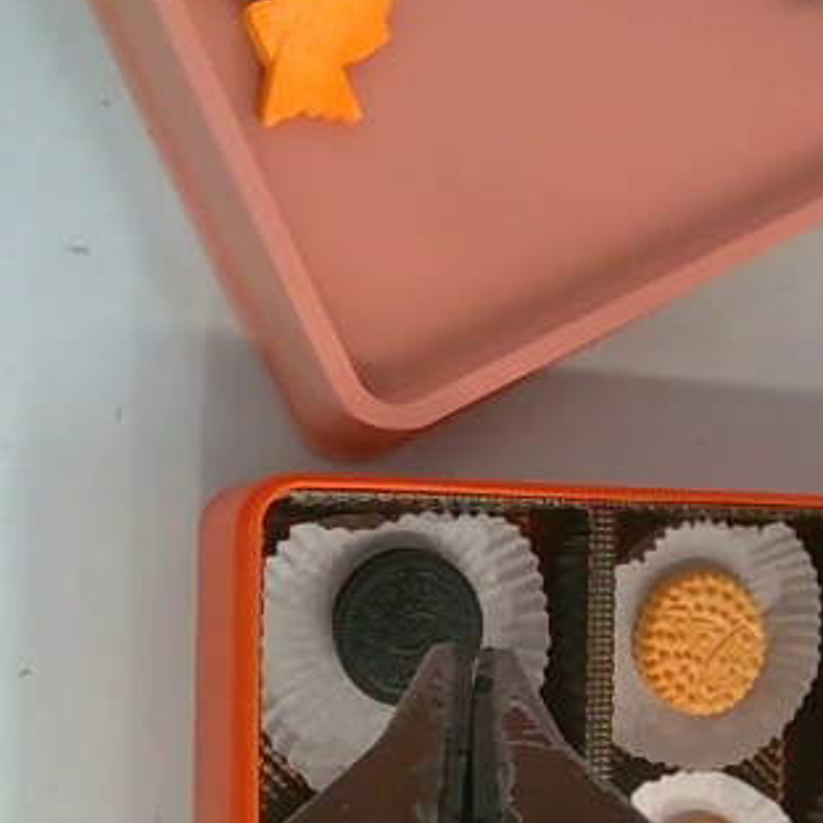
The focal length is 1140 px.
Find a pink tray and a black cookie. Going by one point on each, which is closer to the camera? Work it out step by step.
Pink tray: pixel (639, 109), depth ≈ 37.6 cm
Black cookie: pixel (407, 608), depth ≈ 33.5 cm
Compare the depths: 33.5 < 37.6
Closer: black cookie
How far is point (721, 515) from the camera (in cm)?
36.4
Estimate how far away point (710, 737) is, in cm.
37.6
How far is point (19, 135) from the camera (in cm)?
30.7
